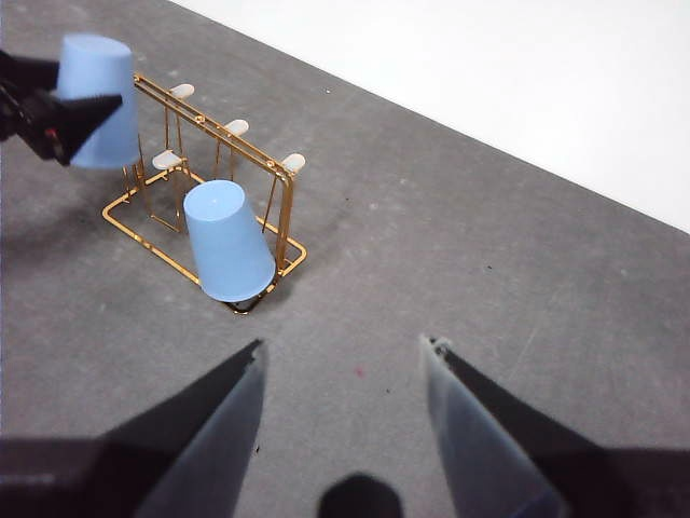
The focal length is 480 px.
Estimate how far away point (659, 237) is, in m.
0.796
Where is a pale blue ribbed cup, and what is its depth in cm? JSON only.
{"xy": [235, 263], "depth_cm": 46.3}
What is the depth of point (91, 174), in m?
0.614
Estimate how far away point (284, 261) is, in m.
0.578
